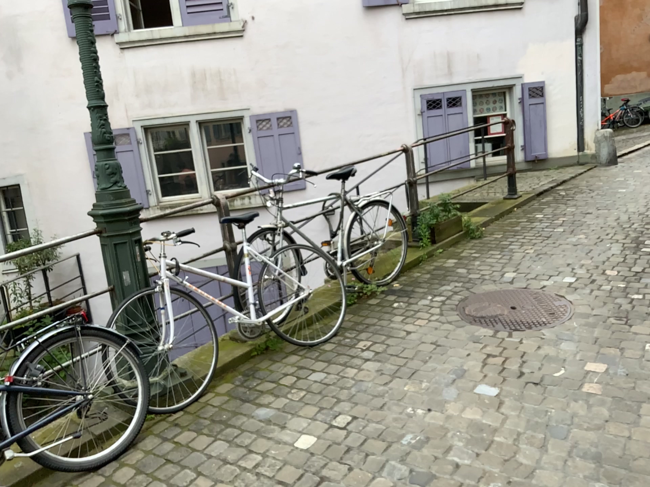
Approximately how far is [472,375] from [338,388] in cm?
70

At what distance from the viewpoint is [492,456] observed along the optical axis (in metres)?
2.18

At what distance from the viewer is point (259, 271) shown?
3.38 metres

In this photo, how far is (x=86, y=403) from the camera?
250 cm

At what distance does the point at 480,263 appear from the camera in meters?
4.48

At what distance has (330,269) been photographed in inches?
160

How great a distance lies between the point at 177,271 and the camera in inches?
120

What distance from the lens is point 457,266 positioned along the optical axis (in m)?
4.51

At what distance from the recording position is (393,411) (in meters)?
2.60

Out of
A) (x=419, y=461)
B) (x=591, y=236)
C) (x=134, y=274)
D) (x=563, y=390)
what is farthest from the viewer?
(x=591, y=236)

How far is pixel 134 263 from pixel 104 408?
758 millimetres

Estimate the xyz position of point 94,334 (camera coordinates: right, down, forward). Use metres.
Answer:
(-1.09, 0.44, 2.63)

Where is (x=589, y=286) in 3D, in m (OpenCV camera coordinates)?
(1.82, 0.29, 3.68)

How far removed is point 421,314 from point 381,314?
0.93ft

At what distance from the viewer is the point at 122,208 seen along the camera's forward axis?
287cm

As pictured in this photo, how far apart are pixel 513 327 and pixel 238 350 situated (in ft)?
5.53

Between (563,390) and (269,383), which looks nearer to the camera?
(563,390)

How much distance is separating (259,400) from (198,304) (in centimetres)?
66

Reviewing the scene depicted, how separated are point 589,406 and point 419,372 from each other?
83 cm

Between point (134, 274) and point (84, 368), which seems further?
point (134, 274)

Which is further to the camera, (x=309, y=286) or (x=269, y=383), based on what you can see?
(x=309, y=286)

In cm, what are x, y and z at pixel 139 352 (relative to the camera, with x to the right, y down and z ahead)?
(-91, 55, 277)

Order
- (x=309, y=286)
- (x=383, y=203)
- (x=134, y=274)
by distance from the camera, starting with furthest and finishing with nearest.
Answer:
(x=383, y=203), (x=309, y=286), (x=134, y=274)
